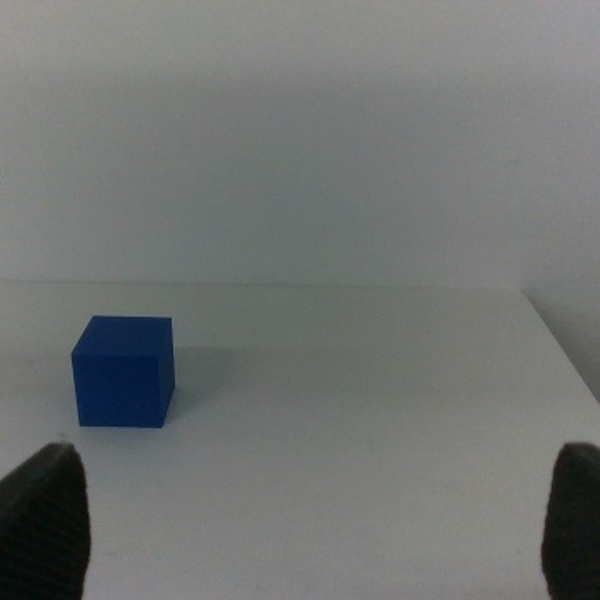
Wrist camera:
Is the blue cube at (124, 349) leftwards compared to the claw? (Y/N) Y
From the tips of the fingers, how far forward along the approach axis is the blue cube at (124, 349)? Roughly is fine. Around 0.30 metres
